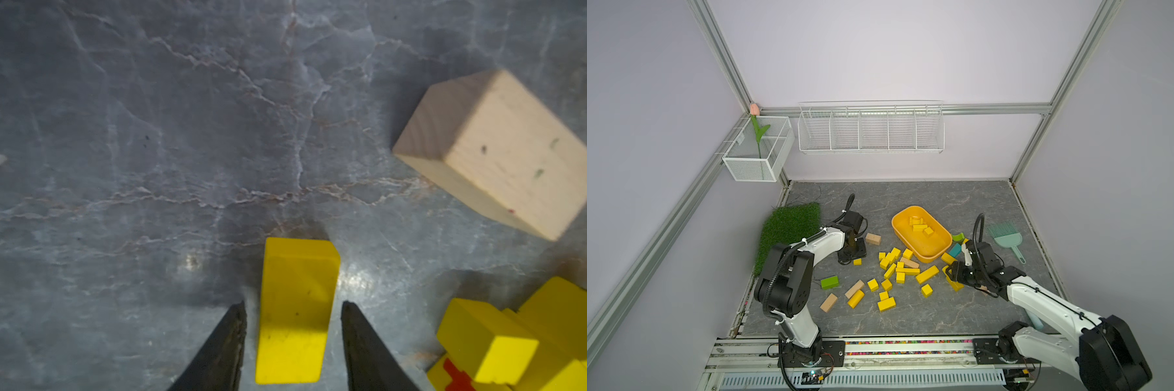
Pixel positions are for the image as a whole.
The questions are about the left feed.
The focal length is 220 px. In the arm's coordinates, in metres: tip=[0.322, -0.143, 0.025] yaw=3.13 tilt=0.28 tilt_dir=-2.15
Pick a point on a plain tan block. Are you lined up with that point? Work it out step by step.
Plain tan block: pixel (495, 151)
Spot straight below the gripper: (288, 317)
Gap right in the image ~ 0.062 m
Gap up in the image ~ 0.067 m
Image right, in the arm's axes = (cos(yaw), sin(yaw)) = (cos(3.13), sin(3.13)) = (-1.000, 0.012)
Image up, in the arm's axes = (-sin(yaw), cos(yaw)) = (-0.012, -1.000)
Move = gap right * image right + gap up * image up = 0.062 * (-1.000, 0.012) + 0.067 * (-0.012, -1.000) = (-0.063, -0.066) m
Goal = tip + move = (0.322, -0.143) + (-0.063, -0.066) = (0.259, -0.209) m
Length of the move = sqrt((-0.063)**2 + (-0.066)**2) = 0.091 m
Lined up (within 0.02 m)? 0.091 >= 0.02, so no
